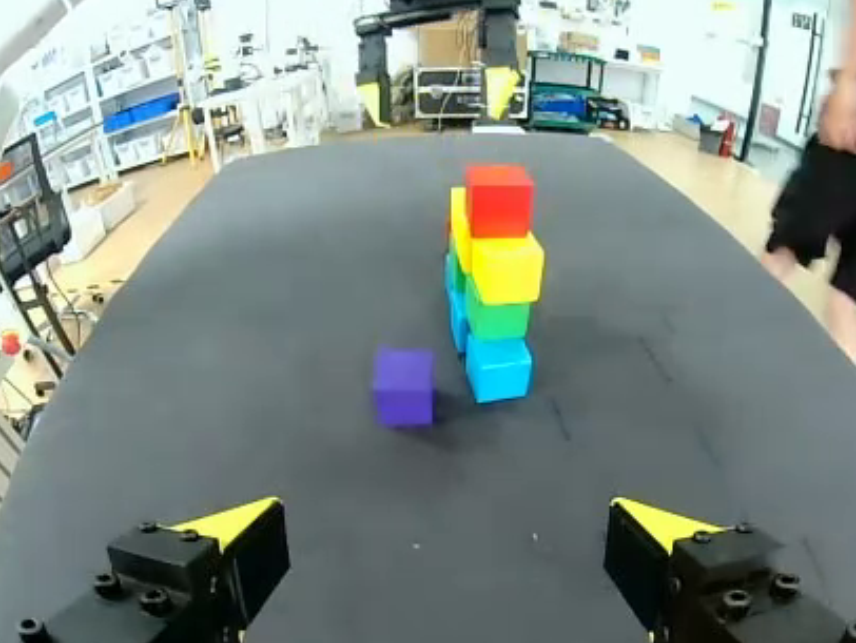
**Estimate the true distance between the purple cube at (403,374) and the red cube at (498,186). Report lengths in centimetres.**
10.7

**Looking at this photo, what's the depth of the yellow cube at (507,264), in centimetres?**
21.6

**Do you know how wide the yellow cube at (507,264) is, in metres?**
0.036

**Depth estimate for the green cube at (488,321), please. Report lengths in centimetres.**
24.0

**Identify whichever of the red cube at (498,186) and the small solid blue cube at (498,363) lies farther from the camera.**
small solid blue cube

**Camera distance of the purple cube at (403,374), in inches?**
9.1

